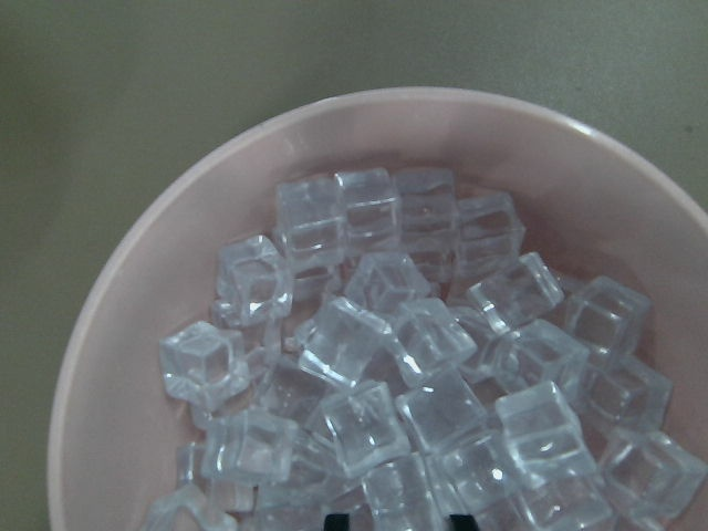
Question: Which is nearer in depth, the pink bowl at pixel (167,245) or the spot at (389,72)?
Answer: The pink bowl at pixel (167,245)

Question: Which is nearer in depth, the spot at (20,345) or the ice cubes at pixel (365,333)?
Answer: The ice cubes at pixel (365,333)

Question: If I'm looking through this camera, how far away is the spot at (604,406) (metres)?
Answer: 0.171 metres

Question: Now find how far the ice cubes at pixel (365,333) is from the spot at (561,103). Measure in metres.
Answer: 0.156 metres

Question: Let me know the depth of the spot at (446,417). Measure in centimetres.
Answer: 16.9 centimetres

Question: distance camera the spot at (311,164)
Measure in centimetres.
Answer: 16.6 centimetres

